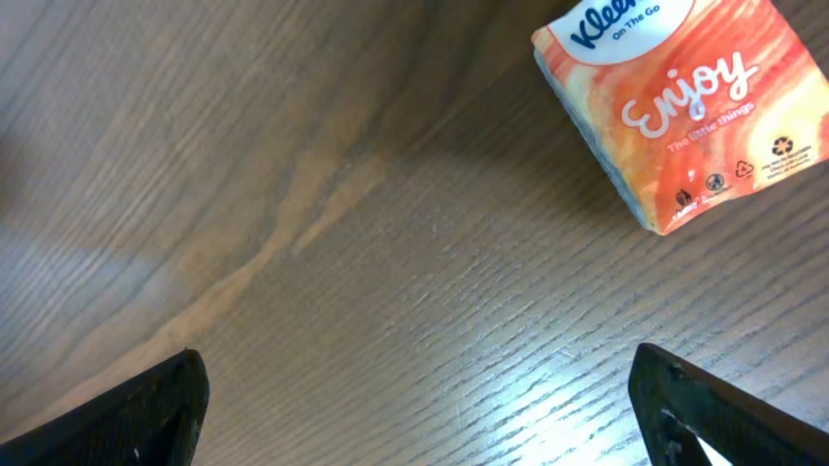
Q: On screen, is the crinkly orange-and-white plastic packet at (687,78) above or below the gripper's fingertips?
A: In the picture, the crinkly orange-and-white plastic packet at (687,78) is above the gripper's fingertips.
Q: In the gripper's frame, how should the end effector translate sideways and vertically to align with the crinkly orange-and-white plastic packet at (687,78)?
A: Move 7.3 centimeters to the right and 6.2 centimeters up.
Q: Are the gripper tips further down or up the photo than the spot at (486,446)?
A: The gripper tips are further up in the photo.
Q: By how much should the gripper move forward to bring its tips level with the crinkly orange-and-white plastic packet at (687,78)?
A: 4.6 centimeters forward.
